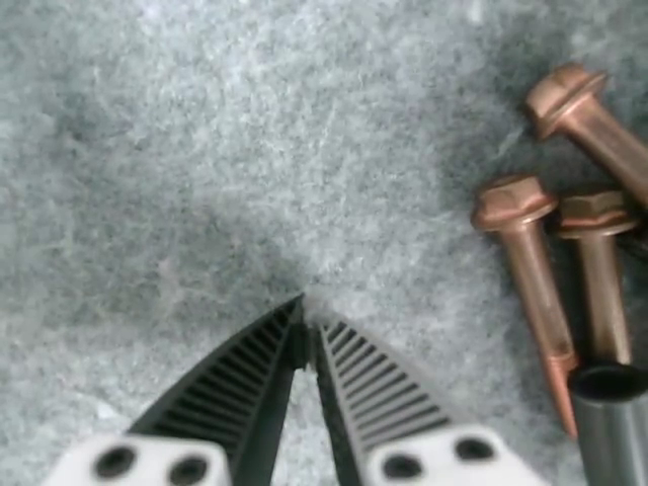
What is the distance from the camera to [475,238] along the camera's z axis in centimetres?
12.2

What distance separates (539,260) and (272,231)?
0.226 feet

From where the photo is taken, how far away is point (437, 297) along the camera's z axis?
0.13 m

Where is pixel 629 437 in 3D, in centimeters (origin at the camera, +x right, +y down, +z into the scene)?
(6.9, 4.4, 10.3)

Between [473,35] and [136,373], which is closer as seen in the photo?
[473,35]

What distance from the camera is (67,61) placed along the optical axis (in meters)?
0.13

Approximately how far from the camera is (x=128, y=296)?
13.3 centimetres

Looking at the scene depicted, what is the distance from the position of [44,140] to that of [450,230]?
116 mm

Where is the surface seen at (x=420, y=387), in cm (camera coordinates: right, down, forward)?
(1.9, 2.8, 9.0)

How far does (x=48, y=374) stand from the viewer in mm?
139

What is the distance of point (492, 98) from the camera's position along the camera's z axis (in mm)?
117

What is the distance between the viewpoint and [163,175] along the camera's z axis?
128 mm

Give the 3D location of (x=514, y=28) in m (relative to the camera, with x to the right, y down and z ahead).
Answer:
(0.048, -0.053, 0.114)

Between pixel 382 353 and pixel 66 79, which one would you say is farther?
pixel 66 79

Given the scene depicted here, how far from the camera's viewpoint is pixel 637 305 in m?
0.12

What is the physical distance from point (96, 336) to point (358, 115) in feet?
0.33

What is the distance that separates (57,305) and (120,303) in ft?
0.07

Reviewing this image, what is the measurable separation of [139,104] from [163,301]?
55 millimetres

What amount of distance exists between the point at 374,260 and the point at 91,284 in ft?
0.27

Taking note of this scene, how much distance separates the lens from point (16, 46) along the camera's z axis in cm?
12.7
